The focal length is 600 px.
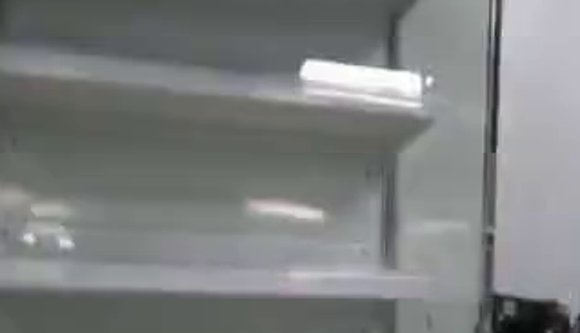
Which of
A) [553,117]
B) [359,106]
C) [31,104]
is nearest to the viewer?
[359,106]

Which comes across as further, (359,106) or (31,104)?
(31,104)

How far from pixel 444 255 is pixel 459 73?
349 mm

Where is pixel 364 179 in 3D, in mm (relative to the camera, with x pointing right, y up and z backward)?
(185, -32, -1467)

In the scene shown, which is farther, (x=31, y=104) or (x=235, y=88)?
(x=31, y=104)

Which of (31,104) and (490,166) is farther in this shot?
(31,104)

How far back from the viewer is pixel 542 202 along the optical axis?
1.746 meters

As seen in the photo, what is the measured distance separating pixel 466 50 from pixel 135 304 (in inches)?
34.02

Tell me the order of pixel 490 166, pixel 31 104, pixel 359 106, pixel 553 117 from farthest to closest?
pixel 553 117
pixel 31 104
pixel 359 106
pixel 490 166

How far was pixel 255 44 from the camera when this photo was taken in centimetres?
149.7

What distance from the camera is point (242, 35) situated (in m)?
1.494

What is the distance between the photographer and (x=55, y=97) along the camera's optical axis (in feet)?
3.945

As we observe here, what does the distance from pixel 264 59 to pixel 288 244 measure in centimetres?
44.9

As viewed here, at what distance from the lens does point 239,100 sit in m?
1.130

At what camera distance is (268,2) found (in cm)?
151.3

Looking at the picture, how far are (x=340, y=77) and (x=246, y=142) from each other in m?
0.293

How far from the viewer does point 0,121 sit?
1348 mm

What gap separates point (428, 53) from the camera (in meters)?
1.287

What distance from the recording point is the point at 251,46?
4.902 ft

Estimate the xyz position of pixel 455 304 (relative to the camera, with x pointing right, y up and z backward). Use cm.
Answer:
(30.4, -25.3, -106.0)

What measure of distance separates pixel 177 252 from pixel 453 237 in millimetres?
623

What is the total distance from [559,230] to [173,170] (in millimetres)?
1153

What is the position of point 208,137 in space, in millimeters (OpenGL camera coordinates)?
(-181, 63, -1418)
